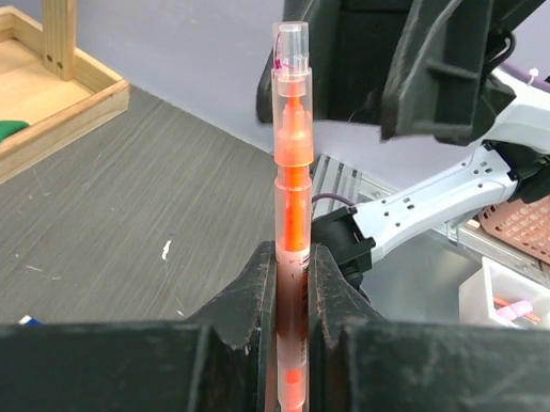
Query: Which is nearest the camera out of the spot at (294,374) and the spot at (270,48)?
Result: The spot at (294,374)
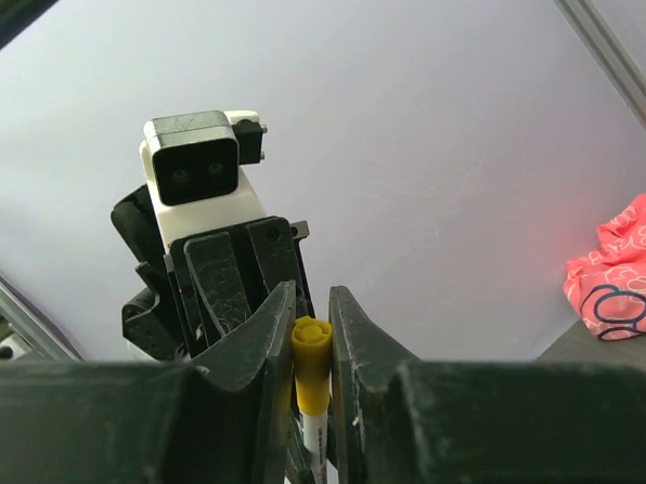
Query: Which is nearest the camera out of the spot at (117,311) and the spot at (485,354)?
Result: The spot at (117,311)
